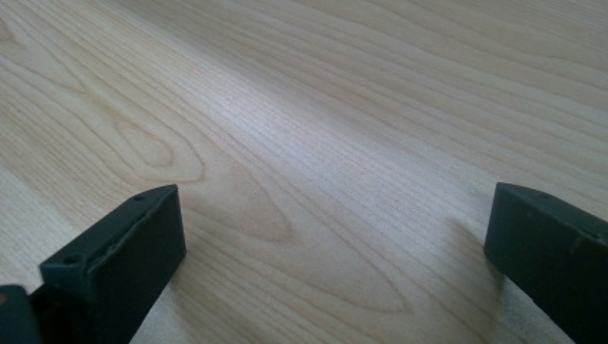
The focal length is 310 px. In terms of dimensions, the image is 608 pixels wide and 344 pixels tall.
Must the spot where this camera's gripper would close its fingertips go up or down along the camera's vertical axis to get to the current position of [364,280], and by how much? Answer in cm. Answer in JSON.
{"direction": "down", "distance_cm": 2.8}

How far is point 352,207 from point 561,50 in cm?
13.1

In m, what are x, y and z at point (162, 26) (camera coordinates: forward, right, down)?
(0.153, -0.070, -0.072)

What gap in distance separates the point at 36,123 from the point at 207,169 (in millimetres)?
75

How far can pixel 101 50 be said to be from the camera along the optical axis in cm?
14.5

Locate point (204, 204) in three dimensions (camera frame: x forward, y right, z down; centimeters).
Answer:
(10.9, -3.5, 1.1)

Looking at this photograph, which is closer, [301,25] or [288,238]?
[288,238]

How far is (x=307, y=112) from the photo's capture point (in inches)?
5.02

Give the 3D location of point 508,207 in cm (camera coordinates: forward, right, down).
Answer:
(7.8, 5.2, 0.9)

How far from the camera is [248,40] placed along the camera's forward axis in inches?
5.81

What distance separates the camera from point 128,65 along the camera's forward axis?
0.14 metres

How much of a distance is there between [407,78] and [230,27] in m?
0.09

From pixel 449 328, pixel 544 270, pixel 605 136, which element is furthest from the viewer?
pixel 605 136

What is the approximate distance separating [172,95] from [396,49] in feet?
0.34

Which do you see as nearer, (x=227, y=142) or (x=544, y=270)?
(x=544, y=270)

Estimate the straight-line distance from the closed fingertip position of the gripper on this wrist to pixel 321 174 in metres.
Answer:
0.006

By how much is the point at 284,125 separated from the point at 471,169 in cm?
7.3

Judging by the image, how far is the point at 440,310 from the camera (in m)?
0.09

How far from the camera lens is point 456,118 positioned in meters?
0.13

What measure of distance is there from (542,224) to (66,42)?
0.650 ft

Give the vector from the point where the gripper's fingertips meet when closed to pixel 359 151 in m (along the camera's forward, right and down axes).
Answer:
(0.007, 0.012, -0.014)

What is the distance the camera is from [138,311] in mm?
66

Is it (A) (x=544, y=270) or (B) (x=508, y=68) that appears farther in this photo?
(B) (x=508, y=68)

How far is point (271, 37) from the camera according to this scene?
14.9 cm

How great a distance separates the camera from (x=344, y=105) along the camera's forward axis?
129mm

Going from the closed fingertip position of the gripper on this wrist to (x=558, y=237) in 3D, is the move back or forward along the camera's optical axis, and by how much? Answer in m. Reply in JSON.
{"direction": "back", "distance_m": 0.048}

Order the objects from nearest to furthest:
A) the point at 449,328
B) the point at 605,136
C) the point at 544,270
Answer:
the point at 544,270
the point at 449,328
the point at 605,136
